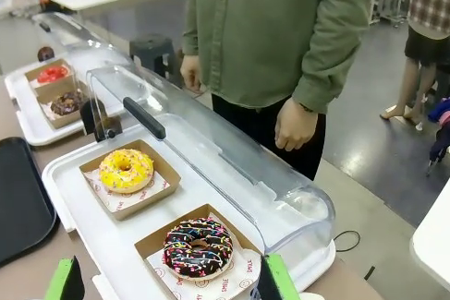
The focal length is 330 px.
Q: If the image were rotated 90 degrees clockwise, would the chocolate-iced donut near <198, 246> be below or above the yellow donut near <127, 170>?
A: below
Q: After rotating the photo 90 degrees clockwise, is the chocolate-iced donut near <198, 246> lower or higher than the yellow donut near <127, 170>?
A: lower
